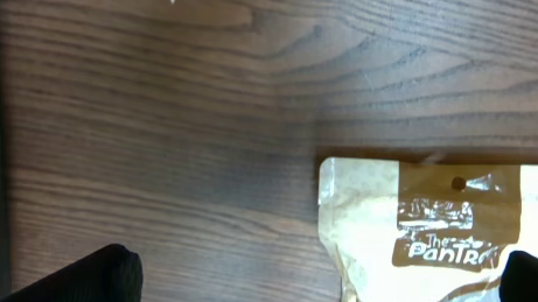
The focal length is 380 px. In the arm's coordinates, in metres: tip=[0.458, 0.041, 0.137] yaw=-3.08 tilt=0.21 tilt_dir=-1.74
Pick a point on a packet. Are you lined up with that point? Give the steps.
Packet: at (426, 224)
Where the gripper would land: (304, 131)
Gap right in the image ≈ 0.066 m
Gap up in the image ≈ -0.043 m
Image right, in the arm's axes = (cos(yaw), sin(yaw)) = (cos(-3.08), sin(-3.08)) = (-0.998, -0.062)
Image up, in the arm's axes = (-sin(yaw), cos(yaw)) = (0.062, -0.998)
Move = gap right × image right + gap up × image up = 0.066 × (-0.998, -0.062) + (-0.043) × (0.062, -0.998) = (-0.069, 0.039) m
New position = tip + move = (0.458, 0.041) + (-0.069, 0.039) = (0.389, 0.080) m
Distance to move = √((-0.069)² + 0.039²) = 0.079 m
Lined up (within 0.02 m)? 0.079 ≥ 0.02, so no
